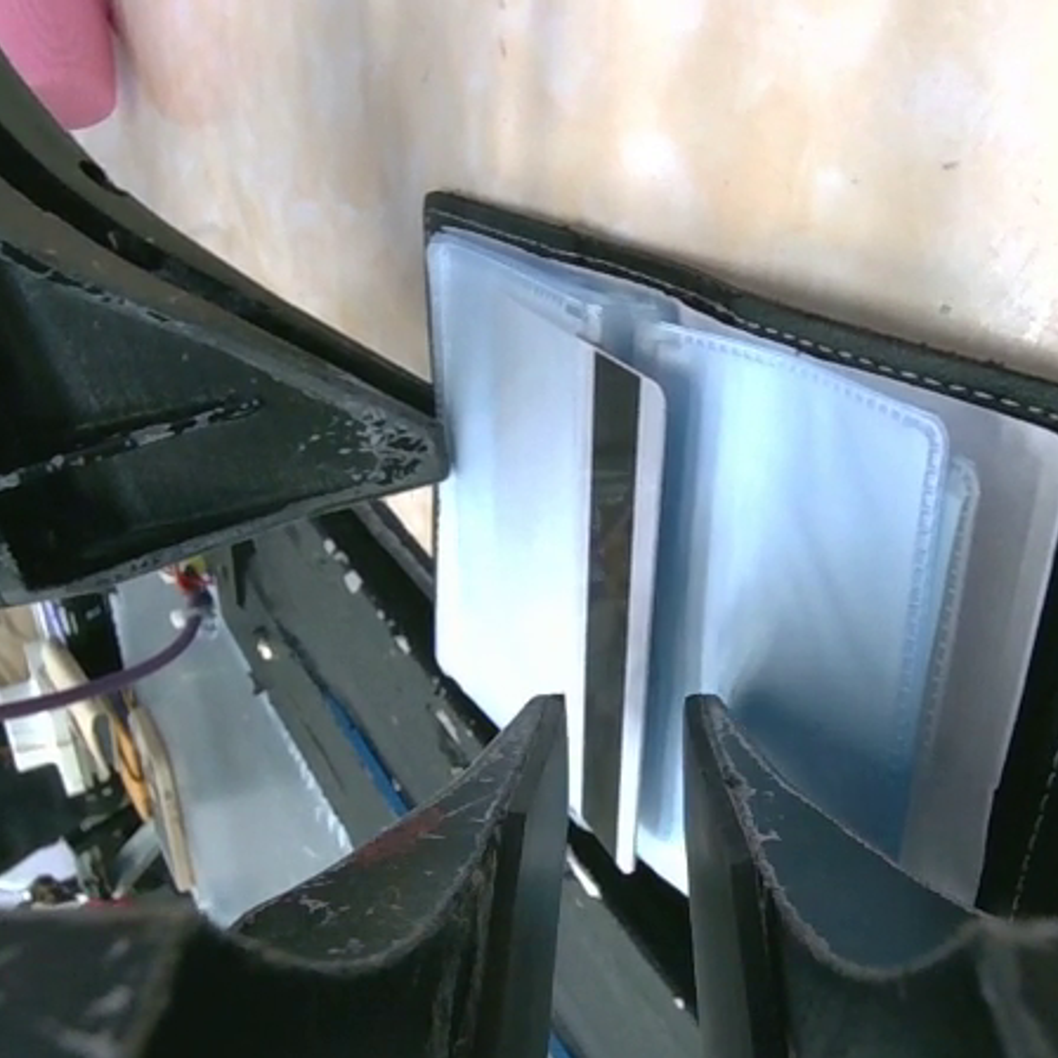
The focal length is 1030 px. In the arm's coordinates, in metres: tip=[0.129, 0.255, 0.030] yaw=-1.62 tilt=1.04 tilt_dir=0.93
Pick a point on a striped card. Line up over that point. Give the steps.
Striped card: pixel (615, 520)
Where the gripper would land: (682, 695)
Error right in the picture ≈ -0.014 m
Error up in the picture ≈ 0.024 m
Picture right, in the arm's axes = (cos(yaw), sin(yaw)) = (cos(-1.62), sin(-1.62)) = (-0.049, -0.999)
Picture up, in the arm's axes = (-sin(yaw), cos(yaw)) = (0.999, -0.049)
Move = error right × picture right + error up × picture up = -0.014 × (-0.049, -0.999) + 0.024 × (0.999, -0.049) = (0.025, 0.013) m
Goal = tip + move = (0.129, 0.255) + (0.025, 0.013) = (0.154, 0.268) m
Length of the move = √(0.025² + 0.013²) = 0.028 m
Already lined up (within 0.02 m)? 0.028 ≥ 0.02, so no
